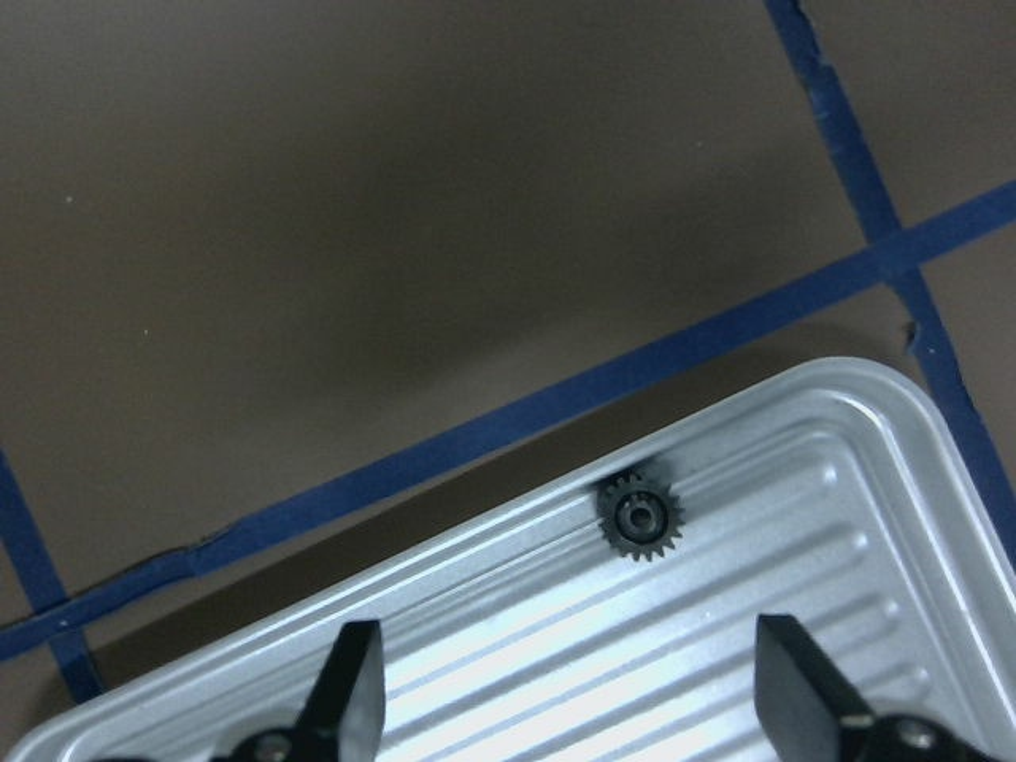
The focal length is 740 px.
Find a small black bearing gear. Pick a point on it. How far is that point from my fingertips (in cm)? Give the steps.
Where the fingertips would meet: pixel (565, 646), depth ≈ 16.0 cm
Small black bearing gear: pixel (640, 516), depth ≈ 18.5 cm
Ahead = object depth - fingertip depth = 18.5 - 16.0 = 2.5 cm
Right of the fingertips ≈ 2.1 cm
Down from the fingertips ≈ -2.4 cm
Straight-line distance = √(ahead² + right² + down²) = √(2.5² + 2.1² + (-2.4)²) = 4.1 cm
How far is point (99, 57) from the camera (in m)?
0.193
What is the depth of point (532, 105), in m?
0.192
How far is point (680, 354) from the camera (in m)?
0.193
